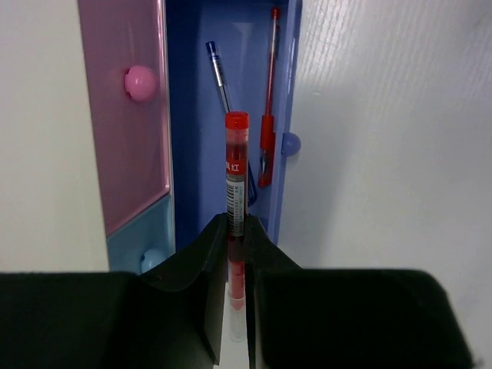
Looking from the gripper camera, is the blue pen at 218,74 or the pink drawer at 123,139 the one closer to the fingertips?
the pink drawer
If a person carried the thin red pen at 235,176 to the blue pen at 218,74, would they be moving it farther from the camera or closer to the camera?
farther
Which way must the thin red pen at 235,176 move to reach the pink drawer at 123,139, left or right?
left
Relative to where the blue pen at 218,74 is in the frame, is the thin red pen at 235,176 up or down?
down
